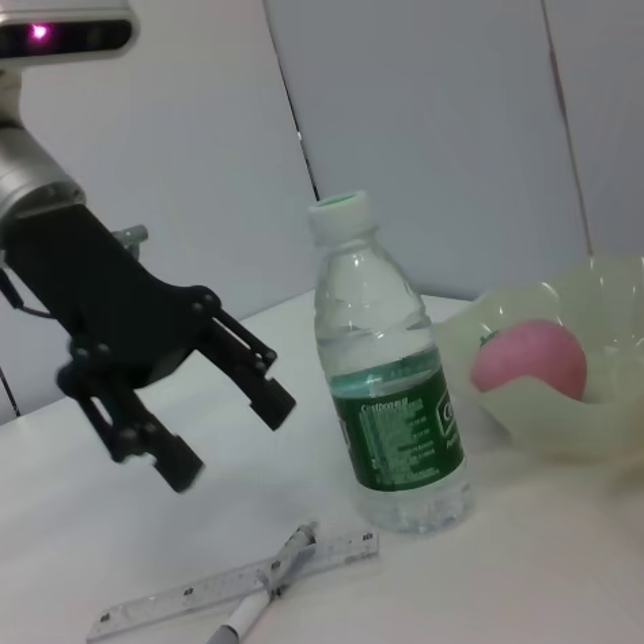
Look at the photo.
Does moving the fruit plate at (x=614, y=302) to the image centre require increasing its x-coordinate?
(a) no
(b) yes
(a)
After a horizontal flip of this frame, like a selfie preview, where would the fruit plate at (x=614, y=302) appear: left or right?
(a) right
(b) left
(b)
